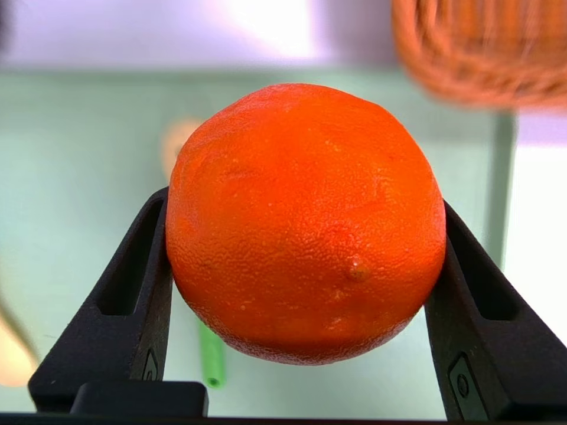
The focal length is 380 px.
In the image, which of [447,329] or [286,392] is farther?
[286,392]

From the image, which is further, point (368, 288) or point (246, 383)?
point (246, 383)

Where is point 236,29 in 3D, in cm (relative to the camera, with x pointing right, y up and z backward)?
(-3.0, 11.6, -24.0)

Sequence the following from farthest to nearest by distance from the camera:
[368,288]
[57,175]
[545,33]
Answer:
[57,175]
[545,33]
[368,288]

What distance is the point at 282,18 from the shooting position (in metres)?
0.239

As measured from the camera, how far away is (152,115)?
9.57 inches

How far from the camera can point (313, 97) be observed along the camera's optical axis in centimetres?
8.4

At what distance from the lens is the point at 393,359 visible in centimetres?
24.9

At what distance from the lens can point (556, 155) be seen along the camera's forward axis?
239 mm

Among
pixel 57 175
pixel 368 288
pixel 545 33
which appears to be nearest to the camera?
pixel 368 288

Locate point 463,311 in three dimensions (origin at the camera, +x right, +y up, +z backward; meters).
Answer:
(0.037, -0.020, -0.080)

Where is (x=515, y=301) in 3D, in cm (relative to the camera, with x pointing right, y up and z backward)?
(4.7, -1.8, -8.1)

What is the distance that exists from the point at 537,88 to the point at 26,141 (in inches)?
11.33

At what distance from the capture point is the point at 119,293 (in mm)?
82

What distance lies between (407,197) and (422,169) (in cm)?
1.1

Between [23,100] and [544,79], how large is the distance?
0.290m

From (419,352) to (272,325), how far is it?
205 mm

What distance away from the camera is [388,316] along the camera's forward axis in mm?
78

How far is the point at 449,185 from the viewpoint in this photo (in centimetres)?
24.0

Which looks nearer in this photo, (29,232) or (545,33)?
(545,33)

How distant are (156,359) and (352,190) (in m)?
0.055

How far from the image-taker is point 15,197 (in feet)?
0.823

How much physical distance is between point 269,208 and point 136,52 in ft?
0.730
